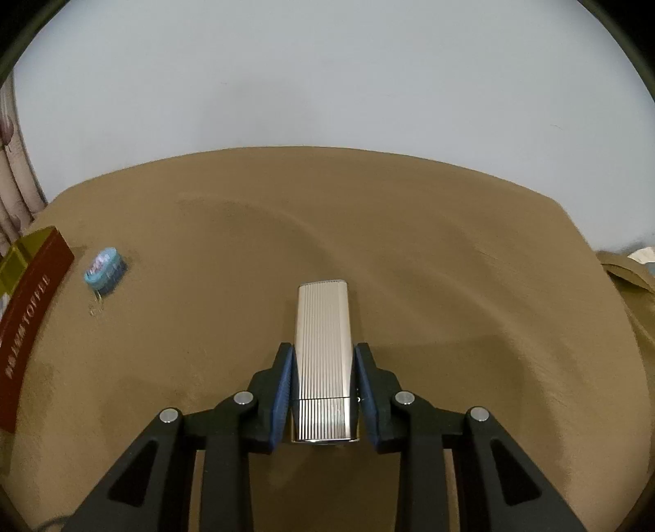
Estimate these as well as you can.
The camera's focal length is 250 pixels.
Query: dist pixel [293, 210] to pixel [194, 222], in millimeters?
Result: 90 millimeters.
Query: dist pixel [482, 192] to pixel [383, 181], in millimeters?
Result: 120 millimeters.
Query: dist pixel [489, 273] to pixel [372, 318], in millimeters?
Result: 100 millimeters.
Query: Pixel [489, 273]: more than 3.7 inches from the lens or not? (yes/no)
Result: Yes.
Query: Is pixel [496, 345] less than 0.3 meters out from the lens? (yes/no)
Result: Yes.
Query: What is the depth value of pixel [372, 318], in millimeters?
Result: 140 millimeters.
